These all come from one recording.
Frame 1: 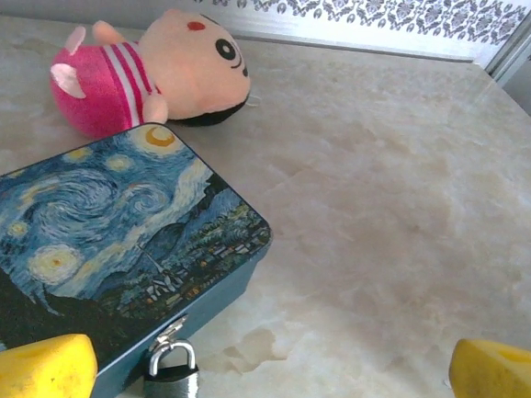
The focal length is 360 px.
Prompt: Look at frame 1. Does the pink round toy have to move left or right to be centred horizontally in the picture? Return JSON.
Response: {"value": "right"}

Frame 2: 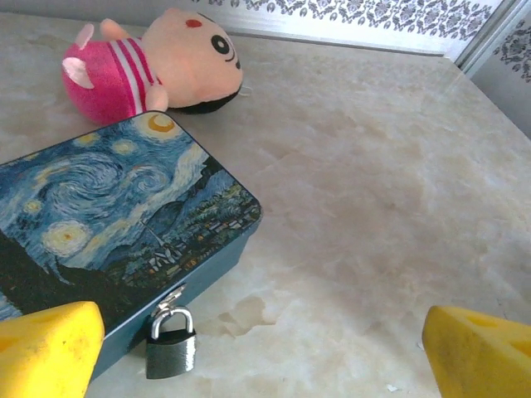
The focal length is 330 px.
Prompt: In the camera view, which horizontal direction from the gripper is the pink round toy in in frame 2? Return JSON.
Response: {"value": "left"}

